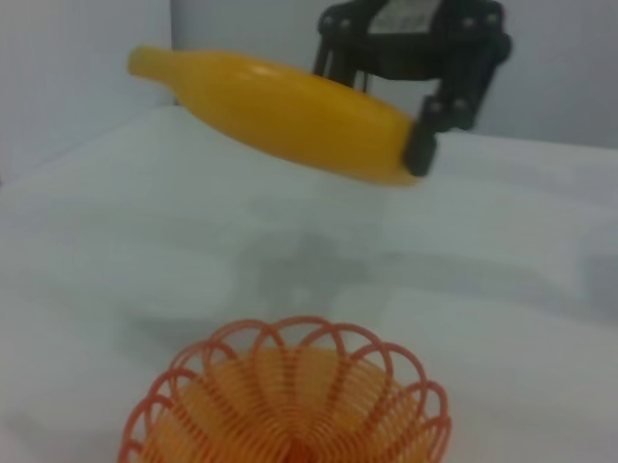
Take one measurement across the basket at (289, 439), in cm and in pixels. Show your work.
Actual span ≈ 13.0 cm
Edge pixels: (123, 438), (447, 438)
Span in the image = 447 - 123 = 324 px
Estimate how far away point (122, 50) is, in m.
0.866
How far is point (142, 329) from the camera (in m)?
0.479
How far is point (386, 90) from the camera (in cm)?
91.6
